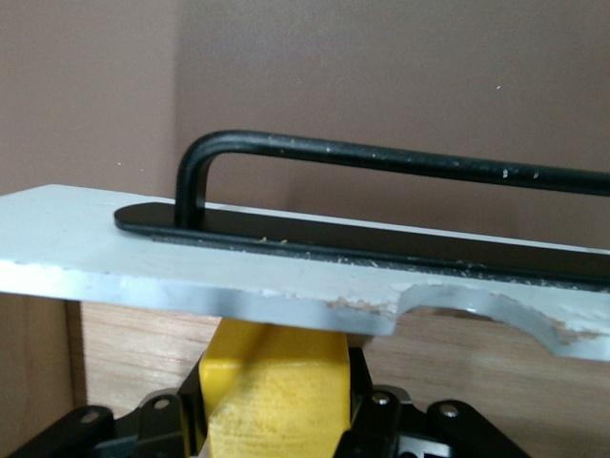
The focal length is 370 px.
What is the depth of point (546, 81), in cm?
23.8
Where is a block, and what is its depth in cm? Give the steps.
Location: (276, 385)
Edges: (200, 388), (350, 388)
Size in pixels = 350 - 200 = 150 px
True size: about 5.0 cm
Distance from the camera = focal length * true size / size in pixels = 370 * 5.0 / 150 = 12.3 cm
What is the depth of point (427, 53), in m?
0.235
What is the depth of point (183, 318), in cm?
16.8
